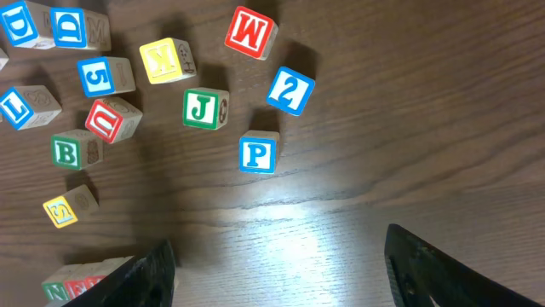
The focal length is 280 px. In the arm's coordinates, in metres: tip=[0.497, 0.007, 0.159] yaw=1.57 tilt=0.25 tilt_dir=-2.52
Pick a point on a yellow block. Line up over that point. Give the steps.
Yellow block: pixel (57, 208)
Going straight down, the gripper lands at: (297, 150)
Offset right in the image ≈ -0.239 m
Offset up in the image ≈ -0.062 m
Image right, in the arm's axes = (cos(yaw), sin(yaw)) = (cos(1.57), sin(1.57)) = (0.001, 1.000)
Image up, in the arm's axes = (-sin(yaw), cos(yaw)) = (-1.000, 0.001)
Move = offset right * image right + offset up * image up = -0.239 * (0.001, 1.000) + (-0.062) * (-1.000, 0.001) = (0.062, -0.239) m
Goal = tip + move = (0.497, 0.007) + (0.062, -0.239) = (0.559, -0.232) m
Length of the move = sqrt(0.062^2 + (-0.239)^2) = 0.247 m
Already lined up (within 0.02 m)? 0.247 >= 0.02, so no
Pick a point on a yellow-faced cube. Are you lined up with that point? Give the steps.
Yellow-faced cube: pixel (167, 58)
Going straight down, the gripper lands at: (297, 150)
Offset right in the image ≈ -0.103 m
Offset up in the image ≈ 0.079 m
Image right, in the arm's axes = (cos(yaw), sin(yaw)) = (cos(1.57), sin(1.57)) = (0.001, 1.000)
Image up, in the arm's axes = (-sin(yaw), cos(yaw)) = (-1.000, 0.001)
Move = offset right * image right + offset up * image up = -0.103 * (0.001, 1.000) + 0.079 * (-1.000, 0.001) = (-0.079, -0.103) m
Goal = tip + move = (0.497, 0.007) + (-0.079, -0.103) = (0.418, -0.096) m
Length of the move = sqrt((-0.079)^2 + (-0.103)^2) = 0.130 m
Lined up (within 0.02 m)? 0.130 >= 0.02, so no
